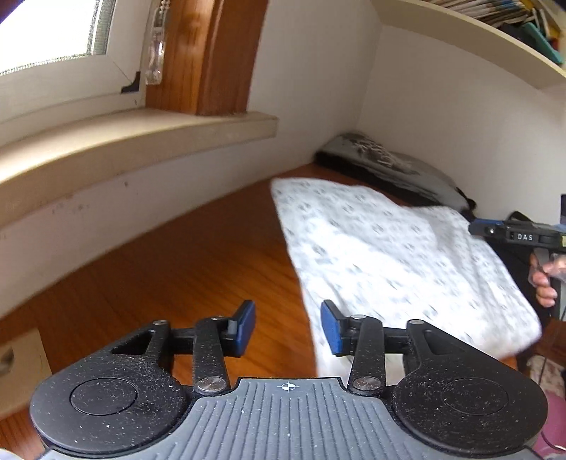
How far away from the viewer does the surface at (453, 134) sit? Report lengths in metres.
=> 0.636
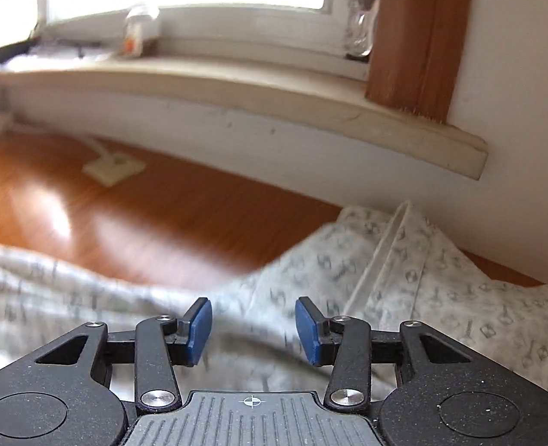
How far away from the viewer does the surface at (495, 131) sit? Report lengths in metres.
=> 0.239
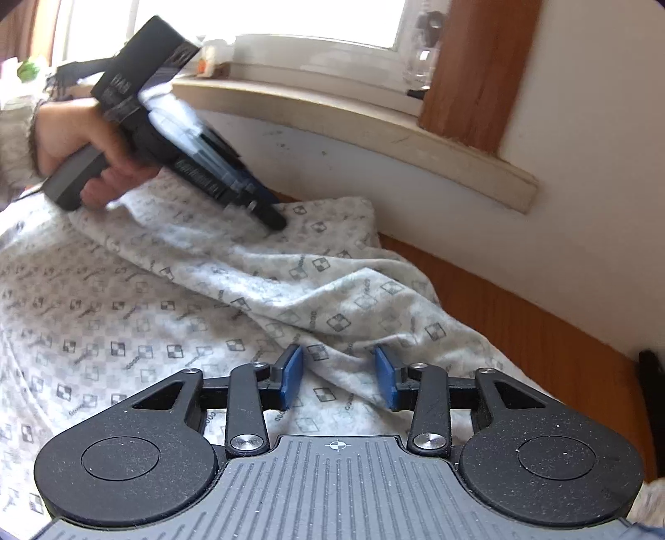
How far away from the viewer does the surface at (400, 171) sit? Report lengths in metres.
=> 0.270
